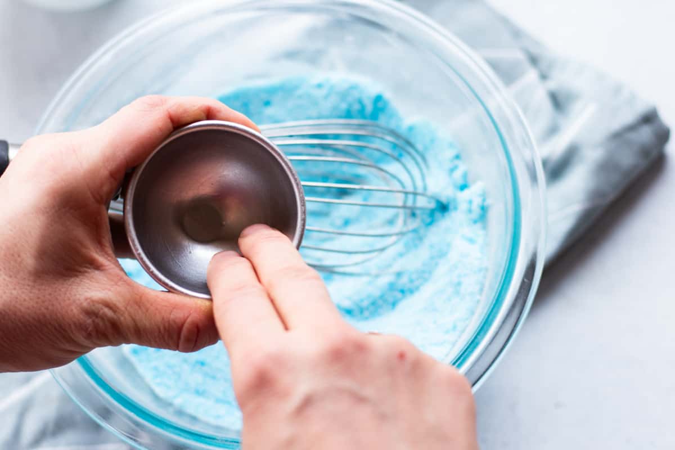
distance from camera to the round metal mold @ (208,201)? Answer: 300 mm.
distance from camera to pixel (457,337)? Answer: 360 mm.
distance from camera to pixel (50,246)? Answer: 275 mm.
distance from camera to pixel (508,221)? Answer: 367 mm.
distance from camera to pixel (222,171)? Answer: 298 mm.
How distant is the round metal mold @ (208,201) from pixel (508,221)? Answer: Somewhere around 140 mm.
